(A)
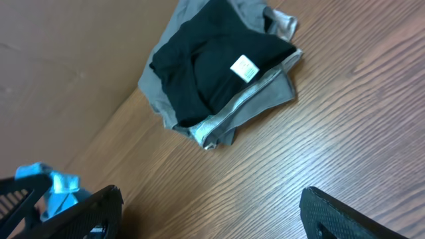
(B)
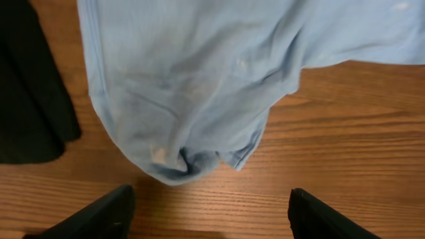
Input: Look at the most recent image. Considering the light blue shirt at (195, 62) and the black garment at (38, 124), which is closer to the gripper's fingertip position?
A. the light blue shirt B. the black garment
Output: A. the light blue shirt
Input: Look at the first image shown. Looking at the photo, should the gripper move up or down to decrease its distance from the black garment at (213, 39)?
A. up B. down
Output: A. up
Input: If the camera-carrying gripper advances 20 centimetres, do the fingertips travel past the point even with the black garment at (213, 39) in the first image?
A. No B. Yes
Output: A. No
